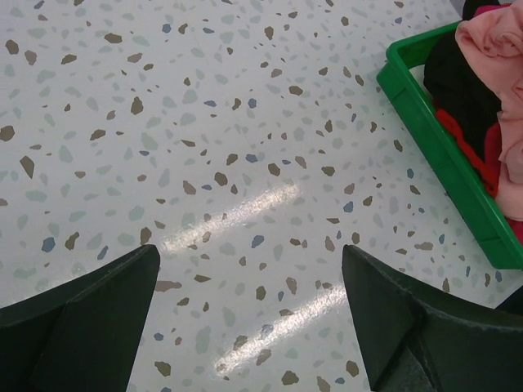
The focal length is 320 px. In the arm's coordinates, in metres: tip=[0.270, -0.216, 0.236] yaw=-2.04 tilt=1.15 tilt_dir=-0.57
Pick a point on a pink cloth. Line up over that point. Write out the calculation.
Pink cloth: at (489, 40)
Where the gripper would land: (212, 278)
Offset right in the picture ≈ 0.289 m
Offset up in the picture ≈ 0.259 m
Picture right, in the arm's axes = (cos(yaw), sin(yaw)) = (cos(-2.04), sin(-2.04)) = (-0.452, -0.892)
Picture up, in the arm's axes = (-sin(yaw), cos(yaw)) = (0.892, -0.452)
Move = offset right · picture right + offset up · picture up = 0.289 · (-0.452, -0.892) + 0.259 · (0.892, -0.452) = (0.100, -0.375) m
Goal = tip + move = (0.270, -0.216) + (0.100, -0.375) = (0.370, -0.591) m
Distance to move = √(0.100² + (-0.375)²) = 0.388 m
Lined up before moving (within 0.02 m)? 0.388 ≥ 0.02, so no
